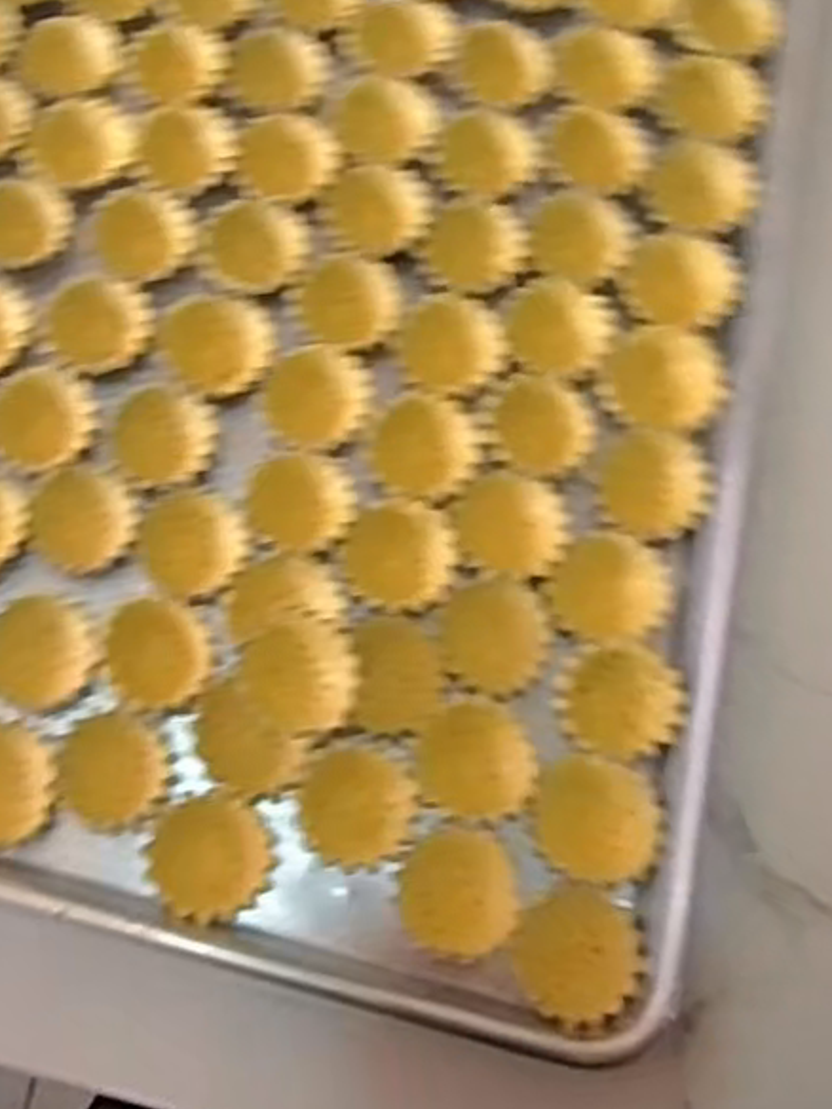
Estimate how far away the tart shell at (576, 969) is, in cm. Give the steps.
Edges: (574, 885), (575, 1034)
Actual size: about 5.3 cm
Size in pixels = sqrt((575 - 574)^2 + (1034 - 885)^2) = 149 px
Focal length: about 1250 px
Depth = focal length * actual size / size in pixels = 1250 * 5.3 / 149 = 44.5 cm
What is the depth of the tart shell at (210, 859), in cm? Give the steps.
Edges: (212, 792), (212, 927)
Actual size: about 4.8 cm
Size in pixels = 927 - 792 = 135 px
Depth = focal length * actual size / size in pixels = 1250 * 4.8 / 135 = 44.4 cm
